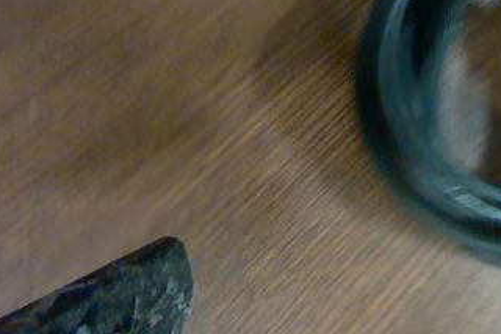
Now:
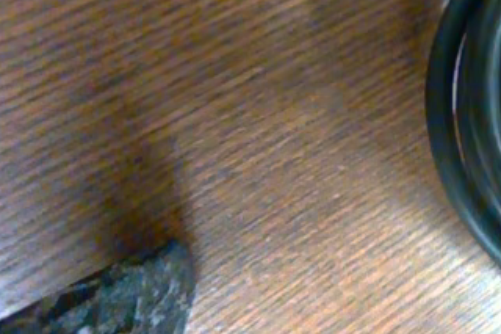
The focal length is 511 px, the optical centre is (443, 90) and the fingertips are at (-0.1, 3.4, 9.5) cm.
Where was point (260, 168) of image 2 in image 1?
[249, 214]
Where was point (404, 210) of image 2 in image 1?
[373, 222]
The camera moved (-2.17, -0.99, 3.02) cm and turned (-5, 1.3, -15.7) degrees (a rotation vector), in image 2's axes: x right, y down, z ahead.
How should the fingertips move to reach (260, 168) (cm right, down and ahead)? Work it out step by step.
Match in image 1: (249, 214)
Lens distortion: small
Without the rotation = (249, 214) rotated by (5, -1.3, 15.7) degrees = (218, 111)
Parallax in y = 111 - 168 = -57 px
Pixels from centre = 111 - 90 = 21 px
Depth = (focal length * move down - pixels from centre * move ahead) / parallax = (511 * (-0.99) - 21 * 3.02) / (-57) = (-505.89 - 63.42) / (-57) = -569.31 / (-57) = 10.0 cm
Right of the camera = (x - centre x) * depth / focal length = (260 - 443) * 10.0 / 511 = -3.6 cm
Down from the camera = (y - centre y) * depth / focal length = (168 - 90) * 10.0 / 511 = 1.5 cm
Offset = (right, down, depth) - fingertips = (-3.6, 1.5, 10.0) - (-0.1, 3.4, 9.5) = (-3.5, -1.9, 0.5) cm
Between the fingers? maybe
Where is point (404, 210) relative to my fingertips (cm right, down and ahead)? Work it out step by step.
Match in image 1: (373, 222)
Lens distortion: small
Without the rotation = (373, 222) rotated by (5, -1.3, 15.7) degrees = (336, 151)
Parallax in x = 336 - 404 = -68 px
Pixels from centre = 336 - 443 = -107 px
Depth = (focal length * move right - pixels from centre * move ahead) / parallax = (511 * (-2.17) - (-107) * 3.02) / (-68) = (-1108.87 - (-323.14)) / (-68) = -785.73 / (-68) = 11.6 cm
Right of the camera = (x - centre x) * depth / focal length = (404 - 443) * 11.6 / 511 = -0.9 cm
Down from the camera = (y - centre y) * depth / focal length = (210 - 90) * 11.6 / 511 = 2.7 cm
Offset = (right, down, depth) - fingertips = (-0.9, 2.7, 11.6) - (-0.1, 3.4, 9.5) = (-0.8, -0.7, 2.1) cm
Between the fingers? no
